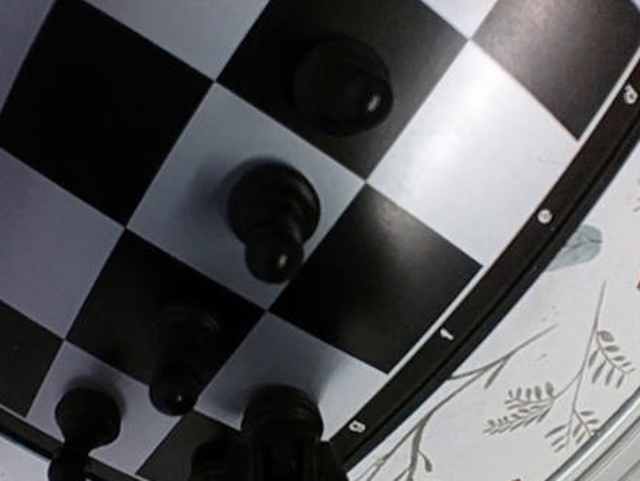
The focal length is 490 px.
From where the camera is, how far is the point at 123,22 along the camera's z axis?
0.071 meters

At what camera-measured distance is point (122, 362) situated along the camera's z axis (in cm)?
9.8

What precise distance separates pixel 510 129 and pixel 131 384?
0.308 ft

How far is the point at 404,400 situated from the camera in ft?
0.359

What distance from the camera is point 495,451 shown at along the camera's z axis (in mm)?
147

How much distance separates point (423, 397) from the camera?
11.1cm

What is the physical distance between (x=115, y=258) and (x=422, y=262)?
5.9 centimetres

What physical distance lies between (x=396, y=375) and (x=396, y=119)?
56 millimetres

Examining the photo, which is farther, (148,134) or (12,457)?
(12,457)

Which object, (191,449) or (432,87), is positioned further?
(191,449)

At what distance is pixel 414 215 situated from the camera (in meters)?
0.091

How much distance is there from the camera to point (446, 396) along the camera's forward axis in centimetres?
13.3

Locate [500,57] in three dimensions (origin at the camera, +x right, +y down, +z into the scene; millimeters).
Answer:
(33, -32, 80)

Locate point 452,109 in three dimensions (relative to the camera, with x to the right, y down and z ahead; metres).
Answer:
(0.024, -0.023, 0.083)

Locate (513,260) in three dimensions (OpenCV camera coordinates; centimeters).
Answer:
(4.0, 0.4, 9.7)

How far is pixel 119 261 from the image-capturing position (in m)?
0.088

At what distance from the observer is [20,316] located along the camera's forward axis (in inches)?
3.59

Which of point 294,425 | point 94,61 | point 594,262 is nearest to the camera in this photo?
point 94,61

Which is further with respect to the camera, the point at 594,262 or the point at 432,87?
the point at 594,262

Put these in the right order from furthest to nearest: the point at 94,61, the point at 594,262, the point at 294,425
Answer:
the point at 594,262, the point at 294,425, the point at 94,61

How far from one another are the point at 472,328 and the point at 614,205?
0.177 feet

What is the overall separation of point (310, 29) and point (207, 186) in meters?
0.032

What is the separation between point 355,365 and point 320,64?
0.062 metres
